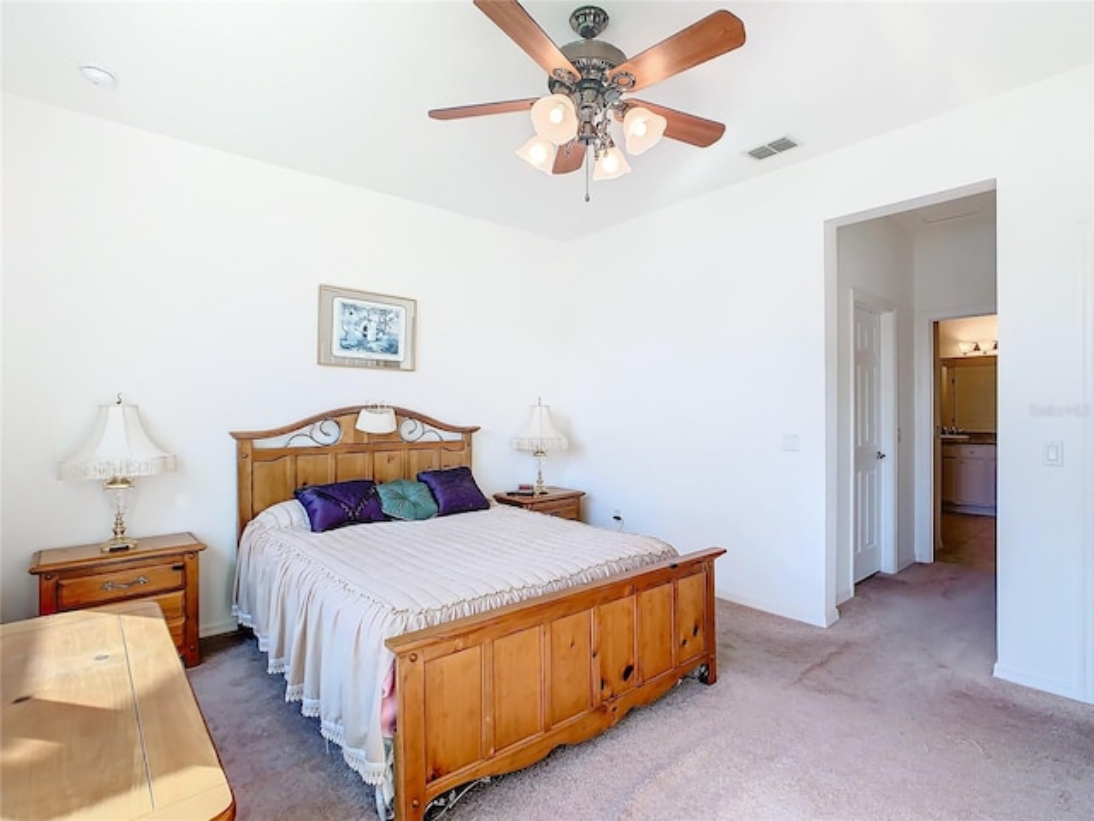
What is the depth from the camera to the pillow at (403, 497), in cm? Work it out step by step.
Opposite edges: (379, 499), (435, 500)
Physical span parallel to the image plane ≈ 35.5 cm
Span in pixels = √((435 − 379)² + (500 − 499)²) = 56 px
Focal length ≈ 560 px
Distance from the camera = focal length × physical span / span in pixels = 560 × 35.5 / 56 = 355.0 cm
